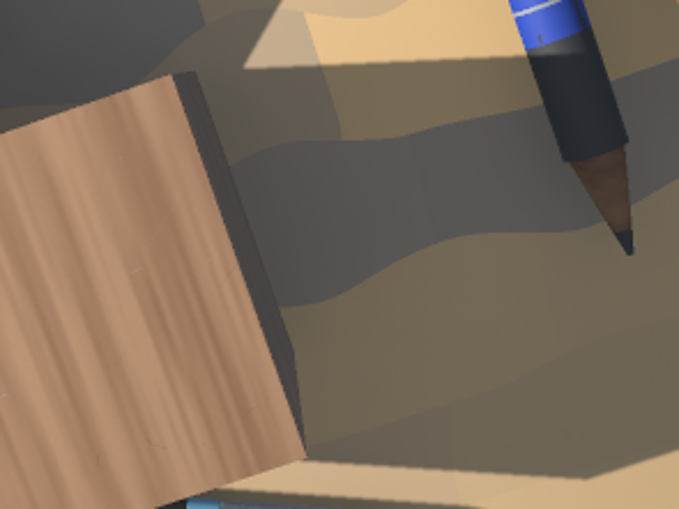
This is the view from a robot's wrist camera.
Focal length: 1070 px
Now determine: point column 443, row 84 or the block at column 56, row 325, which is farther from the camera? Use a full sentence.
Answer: Of point column 443, row 84 and the block at column 56, row 325, the more remote from the camera is point column 443, row 84.
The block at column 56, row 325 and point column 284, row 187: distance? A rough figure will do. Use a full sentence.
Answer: The segment joining the block at column 56, row 325 and point column 284, row 187 has a length of 6 cm.
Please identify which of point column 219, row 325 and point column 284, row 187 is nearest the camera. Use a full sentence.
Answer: Between point column 219, row 325 and point column 284, row 187, the lens is nearest to point column 219, row 325.
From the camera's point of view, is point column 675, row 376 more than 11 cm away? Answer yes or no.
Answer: Yes.
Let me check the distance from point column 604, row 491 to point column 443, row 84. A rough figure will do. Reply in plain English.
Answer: Straight-line distance, point column 604, row 491 to point column 443, row 84: 8 cm.
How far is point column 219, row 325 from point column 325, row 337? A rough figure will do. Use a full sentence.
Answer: Measured point to point, point column 219, row 325 and point column 325, row 337 are 6 cm apart.
